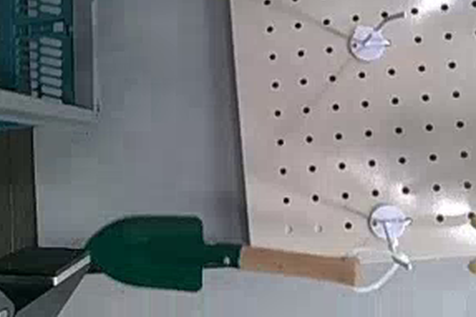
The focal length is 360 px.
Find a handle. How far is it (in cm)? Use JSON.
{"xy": [337, 271], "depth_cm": 25.9}
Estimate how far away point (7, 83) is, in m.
0.31
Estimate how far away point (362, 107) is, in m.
0.35
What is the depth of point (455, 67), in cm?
34.7
